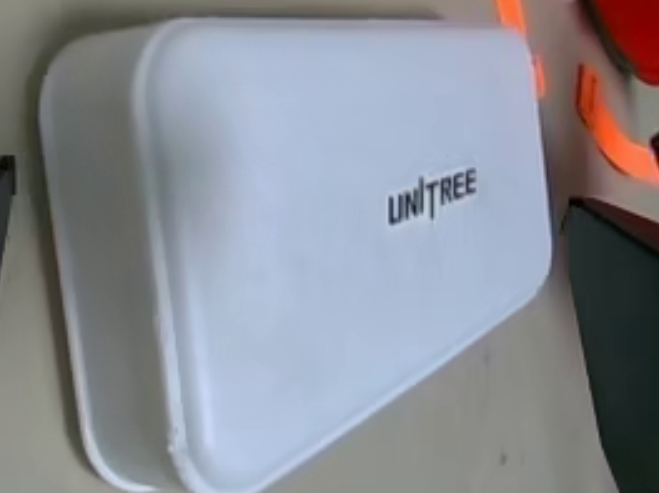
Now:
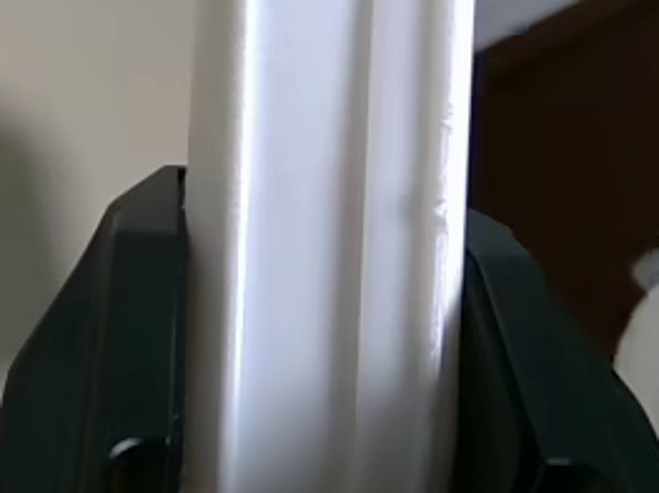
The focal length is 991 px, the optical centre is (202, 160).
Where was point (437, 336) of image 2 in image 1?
moved
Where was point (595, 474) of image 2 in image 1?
on the gripper
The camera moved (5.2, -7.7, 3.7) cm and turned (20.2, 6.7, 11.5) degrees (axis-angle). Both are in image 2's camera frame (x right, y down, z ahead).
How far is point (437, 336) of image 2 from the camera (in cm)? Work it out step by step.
Match in image 1: it moved, so can't triangulate
Estimated depth ≈ 10.1 cm
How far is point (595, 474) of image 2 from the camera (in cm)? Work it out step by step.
Match in image 1: it moves with the camera, so can't triangulate
Estimated depth ≈ 8.1 cm
